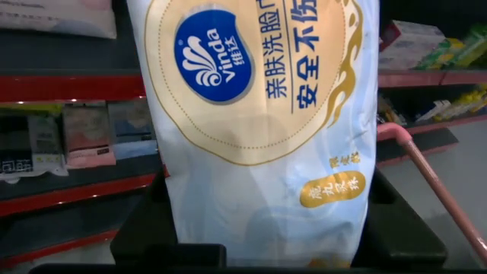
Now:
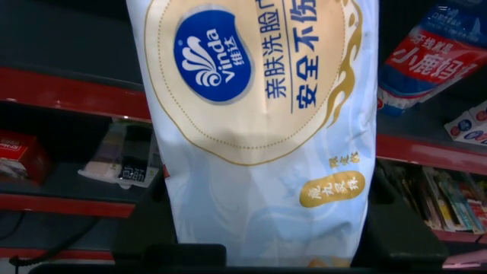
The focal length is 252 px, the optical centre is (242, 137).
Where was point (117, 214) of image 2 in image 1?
[14, 210]
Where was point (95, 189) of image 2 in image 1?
out of view
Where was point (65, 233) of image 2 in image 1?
out of view
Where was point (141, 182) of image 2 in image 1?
[30, 171]
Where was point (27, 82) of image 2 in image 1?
out of view
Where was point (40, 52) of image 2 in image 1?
out of view
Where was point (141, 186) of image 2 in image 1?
[30, 175]
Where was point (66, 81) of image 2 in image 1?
out of view
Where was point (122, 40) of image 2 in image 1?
out of view
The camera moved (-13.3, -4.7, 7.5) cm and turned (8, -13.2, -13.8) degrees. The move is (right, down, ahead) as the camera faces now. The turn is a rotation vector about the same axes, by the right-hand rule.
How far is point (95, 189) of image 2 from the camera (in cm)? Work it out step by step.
Same point in image 1: out of view, so can't triangulate
Depth by eye ~ 63.7 cm
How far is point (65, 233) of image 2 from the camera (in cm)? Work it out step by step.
Same point in image 1: out of view, so can't triangulate
Depth by eye ~ 91.2 cm
